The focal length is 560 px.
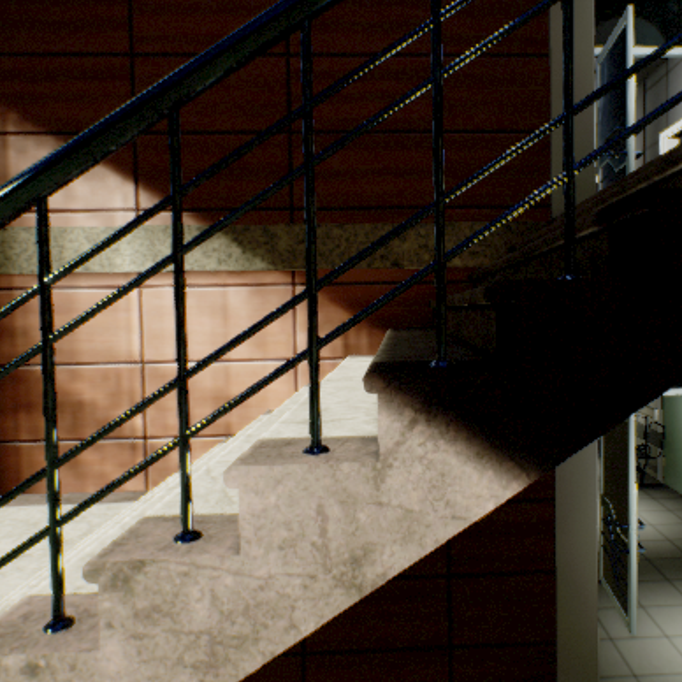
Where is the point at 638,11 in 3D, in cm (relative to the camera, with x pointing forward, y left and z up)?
(529, -306, 338)

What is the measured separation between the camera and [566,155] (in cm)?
111

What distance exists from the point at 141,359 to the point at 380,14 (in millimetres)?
2769

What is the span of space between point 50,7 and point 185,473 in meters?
3.90

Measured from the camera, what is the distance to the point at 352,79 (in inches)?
45.6

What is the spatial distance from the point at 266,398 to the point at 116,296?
2.70 meters

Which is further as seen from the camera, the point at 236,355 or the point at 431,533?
the point at 236,355

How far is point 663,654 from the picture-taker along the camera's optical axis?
14.5ft

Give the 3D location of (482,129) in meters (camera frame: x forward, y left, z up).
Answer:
(3.63, -0.96, 1.42)

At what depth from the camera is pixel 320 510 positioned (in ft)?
3.67

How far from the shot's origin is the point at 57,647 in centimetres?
121

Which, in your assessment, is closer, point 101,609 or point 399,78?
point 101,609

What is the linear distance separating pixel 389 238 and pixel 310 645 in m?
3.62

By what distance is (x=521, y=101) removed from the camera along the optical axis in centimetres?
359

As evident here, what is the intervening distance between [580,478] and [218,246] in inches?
114

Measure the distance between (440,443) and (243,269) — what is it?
294 centimetres

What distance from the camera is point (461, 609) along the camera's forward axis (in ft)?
12.6

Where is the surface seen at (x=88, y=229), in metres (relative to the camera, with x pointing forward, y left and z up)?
(3.92, 1.59, 0.73)

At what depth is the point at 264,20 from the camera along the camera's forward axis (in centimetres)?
115

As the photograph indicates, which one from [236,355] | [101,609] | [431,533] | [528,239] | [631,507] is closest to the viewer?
[431,533]

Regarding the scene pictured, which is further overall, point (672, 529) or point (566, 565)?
point (672, 529)

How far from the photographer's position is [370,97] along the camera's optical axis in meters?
3.70

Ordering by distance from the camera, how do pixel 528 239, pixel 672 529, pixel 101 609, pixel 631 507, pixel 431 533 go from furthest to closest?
pixel 672 529, pixel 631 507, pixel 528 239, pixel 101 609, pixel 431 533
